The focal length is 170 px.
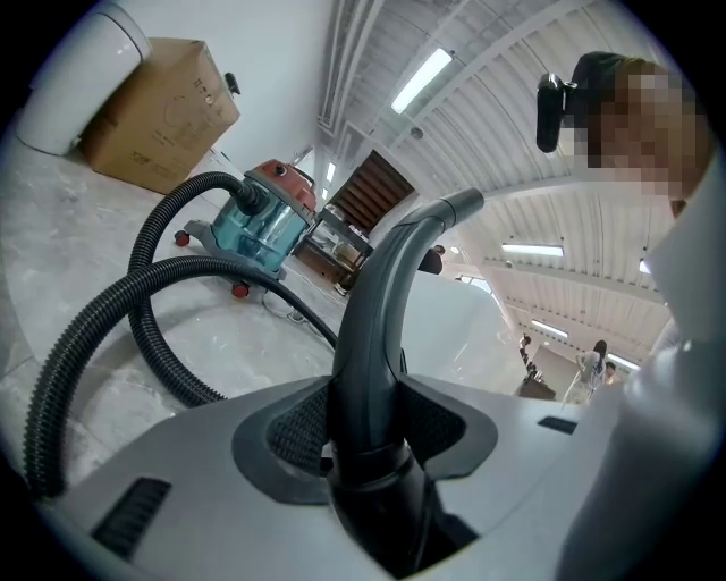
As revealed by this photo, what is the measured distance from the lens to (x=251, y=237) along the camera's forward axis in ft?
1.568

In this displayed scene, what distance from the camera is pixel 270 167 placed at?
0.436 m

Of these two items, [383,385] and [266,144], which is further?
[266,144]

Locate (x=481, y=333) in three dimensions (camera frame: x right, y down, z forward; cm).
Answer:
(54.5, 18.9, 68.4)

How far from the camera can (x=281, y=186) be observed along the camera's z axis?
0.450 meters

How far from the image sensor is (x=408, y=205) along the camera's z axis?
11.593 feet

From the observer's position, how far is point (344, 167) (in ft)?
13.603

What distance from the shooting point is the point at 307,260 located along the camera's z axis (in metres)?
2.840

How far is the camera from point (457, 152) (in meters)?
2.110

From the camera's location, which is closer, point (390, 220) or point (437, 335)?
point (437, 335)

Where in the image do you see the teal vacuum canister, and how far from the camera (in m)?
(267,221), 0.480 m

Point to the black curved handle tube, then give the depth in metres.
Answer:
[380,296], 0.115 metres

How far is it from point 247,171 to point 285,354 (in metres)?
0.575

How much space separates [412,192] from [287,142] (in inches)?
114.59

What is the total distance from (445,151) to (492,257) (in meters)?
2.901

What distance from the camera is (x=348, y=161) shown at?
3.797 metres

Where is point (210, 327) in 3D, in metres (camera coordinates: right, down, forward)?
(-0.304, 0.072, 0.276)

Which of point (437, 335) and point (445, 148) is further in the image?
point (445, 148)

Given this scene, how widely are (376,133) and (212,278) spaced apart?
396.2 centimetres
